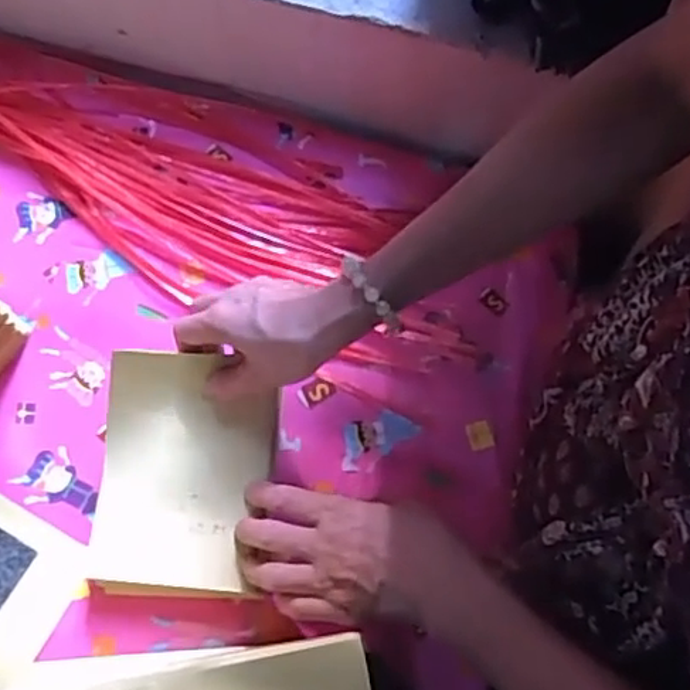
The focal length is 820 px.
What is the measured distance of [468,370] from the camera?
0.636m

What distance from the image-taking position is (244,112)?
690 millimetres

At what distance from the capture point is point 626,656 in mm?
416

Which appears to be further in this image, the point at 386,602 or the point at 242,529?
the point at 242,529

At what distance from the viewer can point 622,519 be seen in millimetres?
415

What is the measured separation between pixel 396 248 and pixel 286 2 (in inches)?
9.01

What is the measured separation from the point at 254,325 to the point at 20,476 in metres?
0.234

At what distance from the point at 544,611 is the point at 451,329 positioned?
244 mm

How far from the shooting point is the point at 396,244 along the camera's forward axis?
47.3 cm

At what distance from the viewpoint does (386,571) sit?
1.577ft

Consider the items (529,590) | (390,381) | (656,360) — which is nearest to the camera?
(656,360)

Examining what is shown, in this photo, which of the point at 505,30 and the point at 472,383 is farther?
the point at 472,383

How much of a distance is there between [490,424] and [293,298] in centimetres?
20.4

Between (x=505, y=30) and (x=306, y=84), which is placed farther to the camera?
(x=306, y=84)

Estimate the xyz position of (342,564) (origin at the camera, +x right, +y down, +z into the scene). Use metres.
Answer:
(-0.002, 0.131, 0.494)

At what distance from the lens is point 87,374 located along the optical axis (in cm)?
62.5

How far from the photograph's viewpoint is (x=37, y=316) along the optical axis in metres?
0.643

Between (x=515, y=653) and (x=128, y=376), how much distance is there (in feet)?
0.972

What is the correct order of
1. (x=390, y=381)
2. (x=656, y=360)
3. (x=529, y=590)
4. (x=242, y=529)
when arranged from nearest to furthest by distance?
1. (x=656, y=360)
2. (x=529, y=590)
3. (x=242, y=529)
4. (x=390, y=381)

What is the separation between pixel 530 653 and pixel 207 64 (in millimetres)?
508

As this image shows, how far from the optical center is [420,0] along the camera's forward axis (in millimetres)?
580

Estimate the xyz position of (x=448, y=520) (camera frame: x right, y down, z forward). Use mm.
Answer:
(75, 128, 606)

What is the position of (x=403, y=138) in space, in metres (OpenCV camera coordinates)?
(0.048, -0.173, 0.688)
